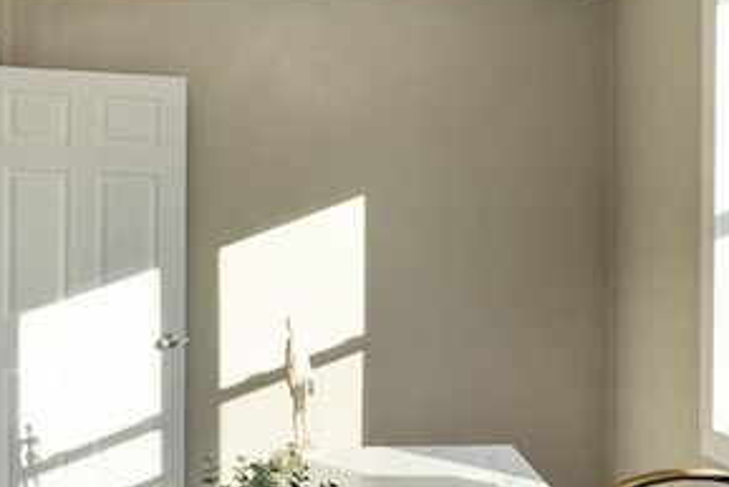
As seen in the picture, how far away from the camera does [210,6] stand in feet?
12.9

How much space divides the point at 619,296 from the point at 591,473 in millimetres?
786

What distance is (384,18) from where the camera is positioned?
3911 millimetres

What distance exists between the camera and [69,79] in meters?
3.72

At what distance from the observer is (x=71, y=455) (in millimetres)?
3596

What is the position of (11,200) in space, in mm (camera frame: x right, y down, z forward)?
(-1430, -164, 3637)

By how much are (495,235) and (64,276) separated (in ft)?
5.98

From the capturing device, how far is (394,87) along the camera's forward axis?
3.90 meters

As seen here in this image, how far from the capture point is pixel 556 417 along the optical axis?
3766 millimetres

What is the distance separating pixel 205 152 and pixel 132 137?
32 cm

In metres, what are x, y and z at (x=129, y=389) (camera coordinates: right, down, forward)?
(-0.97, 0.61, 3.63)

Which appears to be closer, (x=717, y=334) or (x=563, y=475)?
(x=717, y=334)

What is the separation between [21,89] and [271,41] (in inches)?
41.2

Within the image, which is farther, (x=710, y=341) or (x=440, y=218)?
(x=440, y=218)

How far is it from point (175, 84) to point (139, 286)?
2.82 feet

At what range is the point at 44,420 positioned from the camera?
3591 millimetres

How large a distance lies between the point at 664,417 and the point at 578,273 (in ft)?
2.99

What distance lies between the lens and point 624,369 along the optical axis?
11.7 ft

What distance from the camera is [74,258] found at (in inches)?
144

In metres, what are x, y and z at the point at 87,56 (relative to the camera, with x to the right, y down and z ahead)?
(-1.20, -0.80, 3.93)

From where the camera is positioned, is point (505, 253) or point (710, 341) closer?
point (710, 341)
